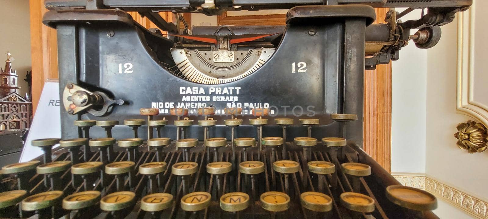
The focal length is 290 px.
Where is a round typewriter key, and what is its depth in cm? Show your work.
Pixel: (411, 198)
Edge pixels: (386, 191), (436, 205)
Span in the image = √((436 - 386)² + (205 - 191)²) = 52 px
True span ≈ 1.8 cm
Depth = focal length × true span / span in the image = 290 × 1.8 / 52 = 10.0 cm
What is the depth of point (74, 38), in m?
0.148
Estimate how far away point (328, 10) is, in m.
0.135
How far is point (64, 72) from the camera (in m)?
0.149
